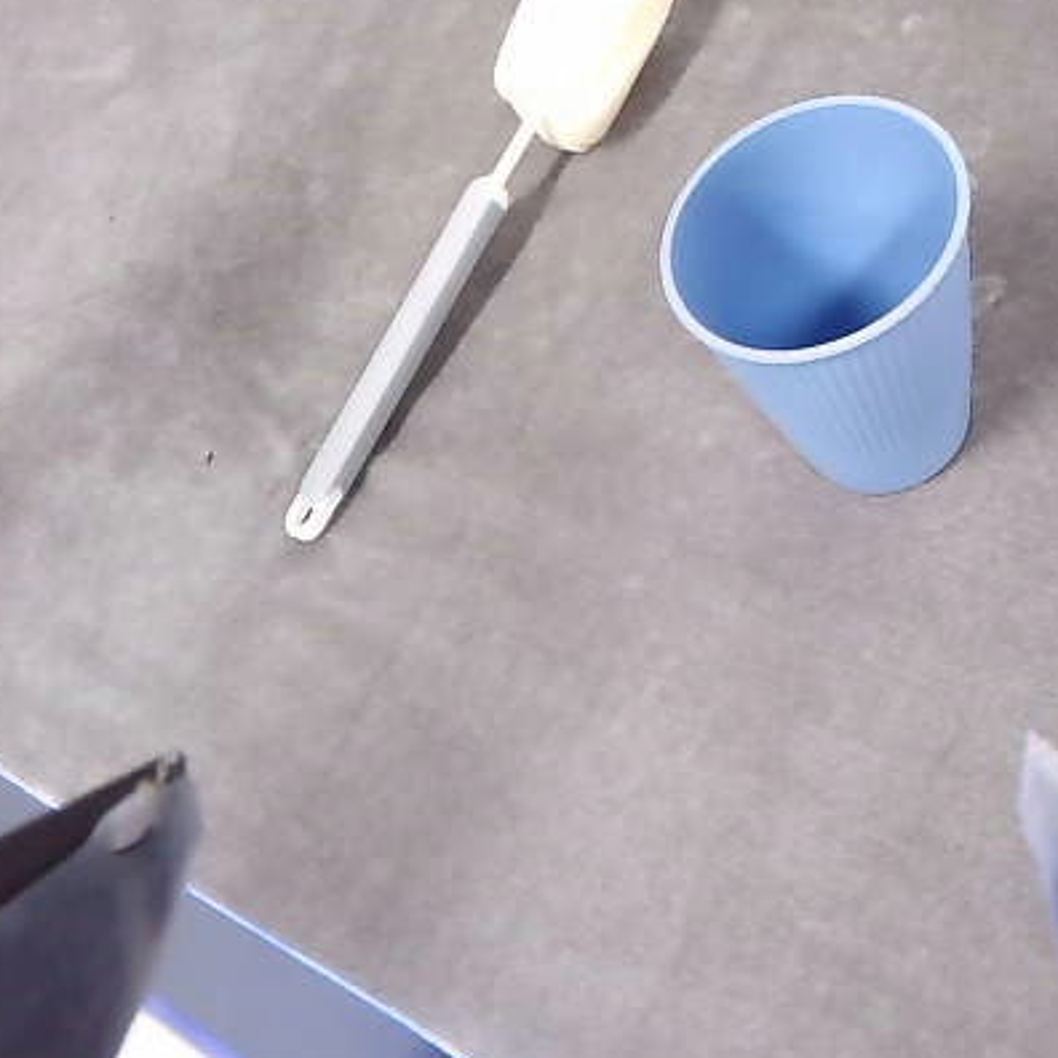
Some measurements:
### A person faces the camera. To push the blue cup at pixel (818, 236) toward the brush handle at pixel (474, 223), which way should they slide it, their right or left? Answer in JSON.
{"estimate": "right"}

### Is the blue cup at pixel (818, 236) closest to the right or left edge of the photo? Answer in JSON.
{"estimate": "right"}

